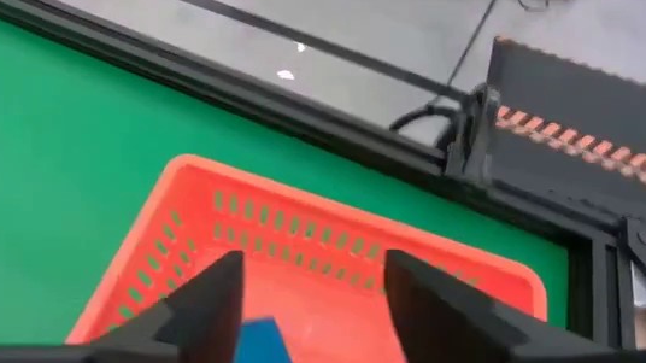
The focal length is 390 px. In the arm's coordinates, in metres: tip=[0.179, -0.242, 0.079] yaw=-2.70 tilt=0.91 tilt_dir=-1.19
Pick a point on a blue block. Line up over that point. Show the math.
Blue block: pixel (259, 356)
Where the gripper would land: (283, 334)
Gap right in the image ≈ -0.011 m
Gap up in the image ≈ -0.012 m
Image right, in the arm's axes = (cos(yaw), sin(yaw)) = (cos(-2.70), sin(-2.70)) = (-0.904, -0.427)
Image up, in the arm's axes = (-sin(yaw), cos(yaw)) = (0.427, -0.904)
Move = gap right × image right + gap up × image up = -0.011 × (-0.904, -0.427) + (-0.012) × (0.427, -0.904) = (0.005, 0.016) m
New position = tip + move = (0.179, -0.242) + (0.005, 0.016) = (0.184, -0.226) m
Length of the move = √(0.005² + 0.016²) = 0.017 m
Lined up before moving (within 0.02 m)? 0.017 < 0.02, so yes
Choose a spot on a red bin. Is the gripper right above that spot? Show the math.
Red bin: pixel (189, 240)
Where the gripper would land: (283, 334)
Gap right in the image ≈ -0.045 m
Gap up in the image ≈ 0.037 m
Image right, in the arm's axes = (cos(yaw), sin(yaw)) = (cos(-2.70), sin(-2.70)) = (-0.904, -0.427)
Image up, in the arm's axes = (-sin(yaw), cos(yaw)) = (0.427, -0.904)
Move = gap right × image right + gap up × image up = -0.045 × (-0.904, -0.427) + 0.037 × (0.427, -0.904) = (0.056, -0.014) m
New position = tip + move = (0.179, -0.242) + (0.056, -0.014) = (0.235, -0.256) m
Length of the move = √(0.056² + (-0.014)²) = 0.058 m
Lined up (within 0.02 m)? 0.058 ≥ 0.02, so no
